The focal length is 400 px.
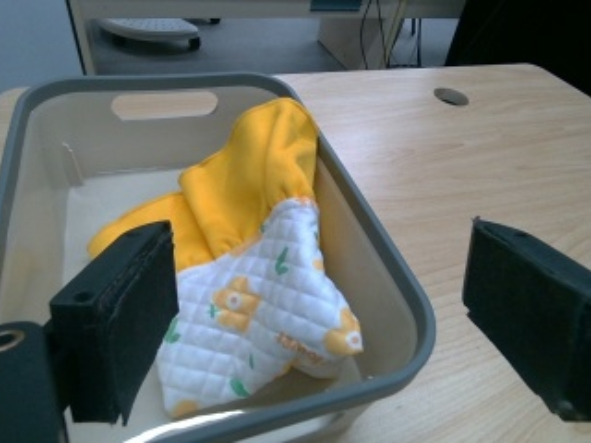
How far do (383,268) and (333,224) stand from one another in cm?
5.5

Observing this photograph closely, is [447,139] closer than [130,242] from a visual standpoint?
No

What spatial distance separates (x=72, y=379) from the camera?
63 millimetres

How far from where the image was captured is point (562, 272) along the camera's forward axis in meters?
0.073

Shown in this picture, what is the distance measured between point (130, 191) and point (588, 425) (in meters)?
0.366

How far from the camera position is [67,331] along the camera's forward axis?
63 millimetres

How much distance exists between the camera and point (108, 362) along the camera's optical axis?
0.064 metres

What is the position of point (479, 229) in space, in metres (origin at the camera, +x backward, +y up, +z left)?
(-0.093, -0.002, -0.042)

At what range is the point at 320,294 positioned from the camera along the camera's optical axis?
7.67 inches

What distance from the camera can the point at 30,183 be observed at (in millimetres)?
237

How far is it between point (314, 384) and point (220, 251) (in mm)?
98

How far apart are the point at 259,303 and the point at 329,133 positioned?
0.274 m

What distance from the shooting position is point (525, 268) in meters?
0.079

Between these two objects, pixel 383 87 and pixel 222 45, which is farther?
pixel 222 45

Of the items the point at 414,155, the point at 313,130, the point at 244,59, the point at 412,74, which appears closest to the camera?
the point at 313,130

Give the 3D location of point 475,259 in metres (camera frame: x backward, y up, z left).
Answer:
(-0.095, -0.009, -0.042)

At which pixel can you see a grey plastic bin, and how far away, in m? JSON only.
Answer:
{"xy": [381, 277], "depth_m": 0.220}

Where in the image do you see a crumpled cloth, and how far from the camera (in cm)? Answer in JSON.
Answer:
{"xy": [257, 240], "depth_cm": 23.7}

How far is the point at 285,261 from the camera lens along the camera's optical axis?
8.25 inches
